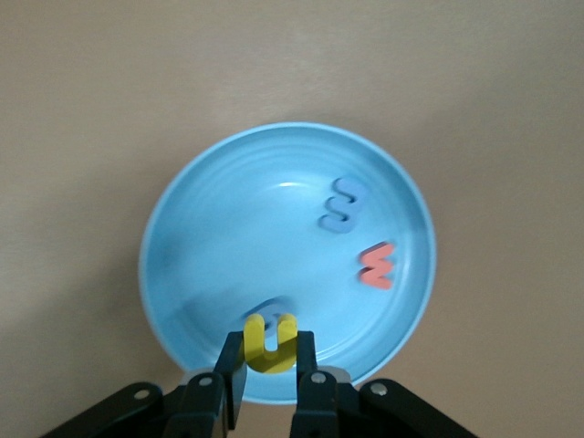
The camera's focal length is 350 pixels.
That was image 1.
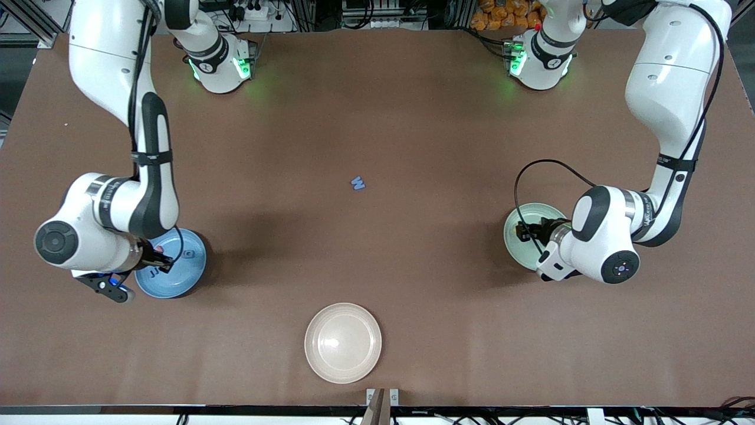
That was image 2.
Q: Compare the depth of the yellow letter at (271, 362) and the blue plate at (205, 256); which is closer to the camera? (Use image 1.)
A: the yellow letter
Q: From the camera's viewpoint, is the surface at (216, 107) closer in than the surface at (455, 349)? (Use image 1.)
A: yes
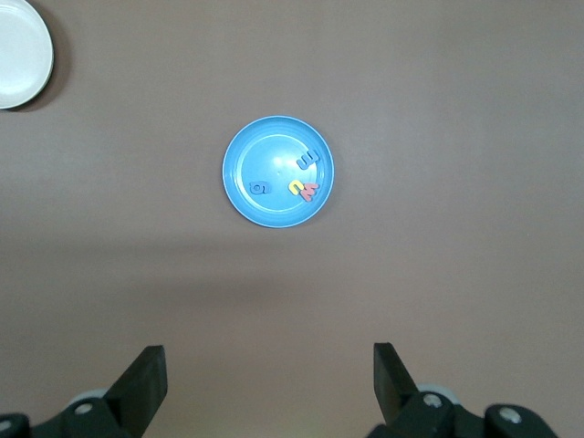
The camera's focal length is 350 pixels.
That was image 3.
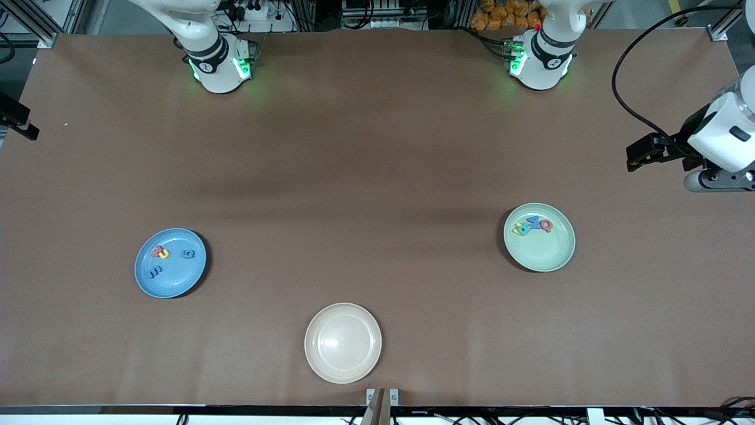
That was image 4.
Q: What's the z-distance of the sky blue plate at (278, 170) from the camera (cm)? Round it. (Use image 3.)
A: approx. 64 centimeters
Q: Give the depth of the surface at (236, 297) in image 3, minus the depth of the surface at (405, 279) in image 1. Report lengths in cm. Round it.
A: 41 centimeters
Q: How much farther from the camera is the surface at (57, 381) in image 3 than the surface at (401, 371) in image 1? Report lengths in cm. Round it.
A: 39 centimeters
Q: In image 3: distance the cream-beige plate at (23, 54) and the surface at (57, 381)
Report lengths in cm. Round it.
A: approx. 61 centimeters
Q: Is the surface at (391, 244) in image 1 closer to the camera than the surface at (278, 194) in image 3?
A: yes
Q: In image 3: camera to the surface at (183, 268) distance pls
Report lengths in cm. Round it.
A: approx. 66 centimeters
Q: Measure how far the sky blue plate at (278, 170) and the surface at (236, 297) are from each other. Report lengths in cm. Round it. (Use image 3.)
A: approx. 25 centimeters
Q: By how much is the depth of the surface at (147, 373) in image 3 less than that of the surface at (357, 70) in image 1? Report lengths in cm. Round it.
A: 11 centimeters
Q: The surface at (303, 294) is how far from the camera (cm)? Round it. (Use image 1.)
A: approx. 26 centimeters
